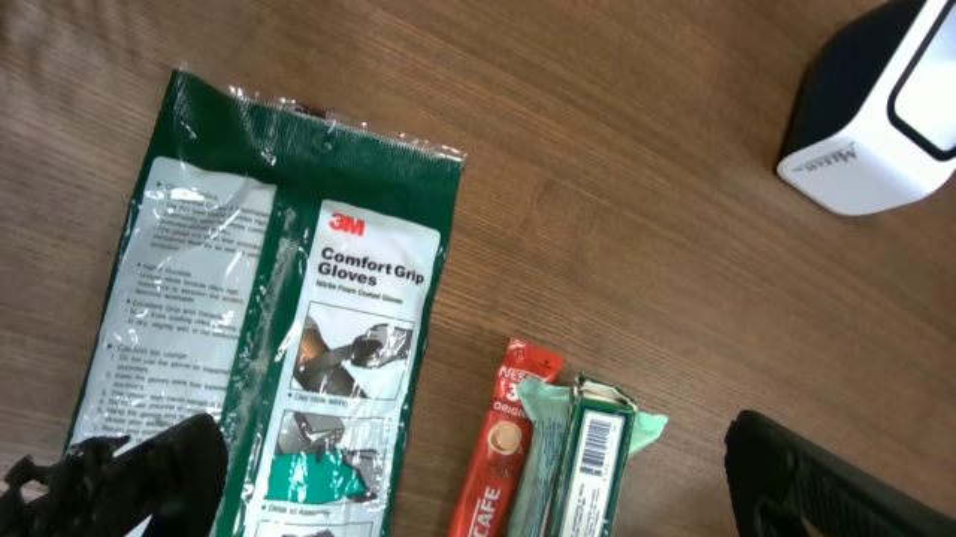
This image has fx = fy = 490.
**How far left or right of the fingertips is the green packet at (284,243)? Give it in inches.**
left 3.4 inches

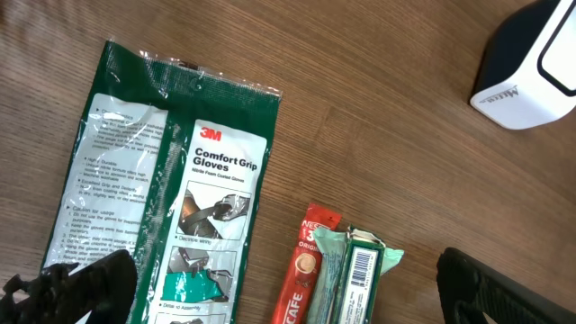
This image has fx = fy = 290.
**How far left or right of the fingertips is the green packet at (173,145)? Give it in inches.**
left 3.3 inches

